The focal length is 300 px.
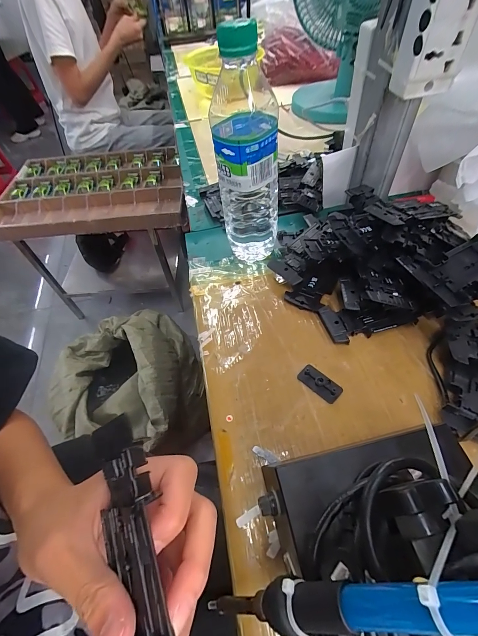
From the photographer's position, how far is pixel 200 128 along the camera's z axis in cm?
72.2

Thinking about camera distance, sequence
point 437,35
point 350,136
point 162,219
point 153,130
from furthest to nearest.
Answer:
point 153,130, point 162,219, point 350,136, point 437,35

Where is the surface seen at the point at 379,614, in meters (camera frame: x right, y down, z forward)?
(0.055, 0.116, 0.116)

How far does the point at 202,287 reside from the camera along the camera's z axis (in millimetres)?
373

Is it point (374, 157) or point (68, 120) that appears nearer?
point (374, 157)

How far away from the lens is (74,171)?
107.2cm

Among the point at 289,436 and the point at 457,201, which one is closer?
the point at 289,436

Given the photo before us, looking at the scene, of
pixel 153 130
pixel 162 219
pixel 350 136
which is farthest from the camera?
pixel 153 130

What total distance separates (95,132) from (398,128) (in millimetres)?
1221

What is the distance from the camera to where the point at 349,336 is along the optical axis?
30.9 cm

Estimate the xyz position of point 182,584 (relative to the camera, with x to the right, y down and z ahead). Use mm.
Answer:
(-23, 109, 121)

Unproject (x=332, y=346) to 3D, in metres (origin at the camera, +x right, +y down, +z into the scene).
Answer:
(0.096, 0.029, 0.305)

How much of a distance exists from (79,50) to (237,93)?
1167 mm

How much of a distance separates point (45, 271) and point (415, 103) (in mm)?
1229

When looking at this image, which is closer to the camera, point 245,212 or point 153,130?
point 245,212

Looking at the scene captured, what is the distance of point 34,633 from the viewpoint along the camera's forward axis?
0.254 meters

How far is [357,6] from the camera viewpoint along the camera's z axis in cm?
50.2

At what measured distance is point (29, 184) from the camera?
1.048 meters

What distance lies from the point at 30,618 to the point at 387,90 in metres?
0.601

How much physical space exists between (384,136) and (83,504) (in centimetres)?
43.9

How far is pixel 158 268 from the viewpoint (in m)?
1.656

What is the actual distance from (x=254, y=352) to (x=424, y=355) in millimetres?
169

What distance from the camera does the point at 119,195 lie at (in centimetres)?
98.6
